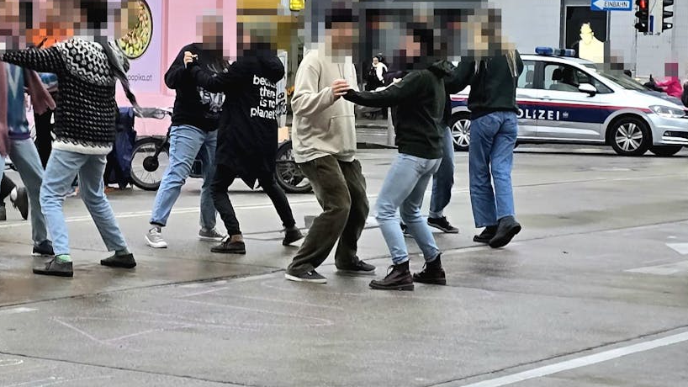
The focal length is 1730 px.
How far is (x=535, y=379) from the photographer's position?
810 centimetres

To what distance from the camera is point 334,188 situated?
36.7ft

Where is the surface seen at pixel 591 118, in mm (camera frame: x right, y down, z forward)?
(4133, -1263, 29395)

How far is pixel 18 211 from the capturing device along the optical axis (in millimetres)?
15203

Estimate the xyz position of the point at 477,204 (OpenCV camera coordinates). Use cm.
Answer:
(103, 8, 1363)

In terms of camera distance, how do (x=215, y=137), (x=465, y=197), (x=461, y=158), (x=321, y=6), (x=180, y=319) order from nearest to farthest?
(x=180, y=319) → (x=321, y=6) → (x=215, y=137) → (x=465, y=197) → (x=461, y=158)

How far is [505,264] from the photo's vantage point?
40.9ft

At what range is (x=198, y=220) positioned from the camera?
14886 millimetres

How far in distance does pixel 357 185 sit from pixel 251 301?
1531 mm

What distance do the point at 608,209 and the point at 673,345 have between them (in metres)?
8.22

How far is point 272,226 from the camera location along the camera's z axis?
48.3 ft

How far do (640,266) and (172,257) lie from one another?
131 inches

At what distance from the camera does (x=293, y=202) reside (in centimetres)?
1753

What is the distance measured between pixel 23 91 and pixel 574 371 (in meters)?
4.57

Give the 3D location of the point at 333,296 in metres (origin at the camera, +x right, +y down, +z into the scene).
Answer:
(-0.07, 0.63, 10.68)

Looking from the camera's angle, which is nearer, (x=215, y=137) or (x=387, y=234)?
(x=387, y=234)

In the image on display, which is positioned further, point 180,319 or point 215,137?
point 215,137

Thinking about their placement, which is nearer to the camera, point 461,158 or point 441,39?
point 441,39

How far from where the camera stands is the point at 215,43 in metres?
13.0

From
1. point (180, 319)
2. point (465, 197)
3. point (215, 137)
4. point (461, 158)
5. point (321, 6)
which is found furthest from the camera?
point (461, 158)

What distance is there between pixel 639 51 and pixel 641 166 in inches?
654

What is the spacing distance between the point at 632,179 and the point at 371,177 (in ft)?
10.9

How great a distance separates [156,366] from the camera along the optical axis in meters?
8.10
